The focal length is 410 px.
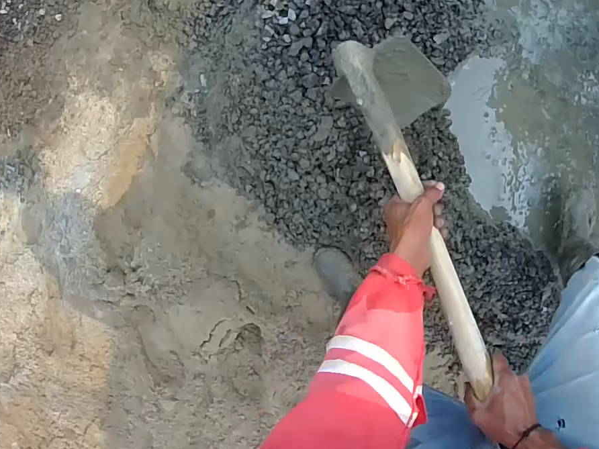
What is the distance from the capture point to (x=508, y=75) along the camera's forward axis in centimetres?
103.9

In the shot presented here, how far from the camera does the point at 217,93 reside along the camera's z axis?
119.9 cm

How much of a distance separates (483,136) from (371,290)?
31.54 inches

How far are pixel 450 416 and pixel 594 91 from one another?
3.673 feet

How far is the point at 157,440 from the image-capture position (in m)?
1.304

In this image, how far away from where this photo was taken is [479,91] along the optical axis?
1.048 meters

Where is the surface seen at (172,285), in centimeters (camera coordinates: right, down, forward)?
(-38.0, 17.8, 117.1)

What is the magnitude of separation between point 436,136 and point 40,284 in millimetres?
1506

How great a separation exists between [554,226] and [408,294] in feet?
2.965

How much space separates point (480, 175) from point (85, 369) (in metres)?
1.507

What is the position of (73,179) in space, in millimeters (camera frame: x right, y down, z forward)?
(-813, -136, 1292)

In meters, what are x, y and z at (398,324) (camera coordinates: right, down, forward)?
(0.110, 0.116, 0.457)

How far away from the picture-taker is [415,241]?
1.658ft

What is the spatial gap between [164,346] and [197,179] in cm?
54.9

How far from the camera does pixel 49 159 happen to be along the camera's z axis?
1.326 m

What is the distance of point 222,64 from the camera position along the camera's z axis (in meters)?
1.156

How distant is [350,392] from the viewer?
0.398 metres

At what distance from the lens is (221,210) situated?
1285mm
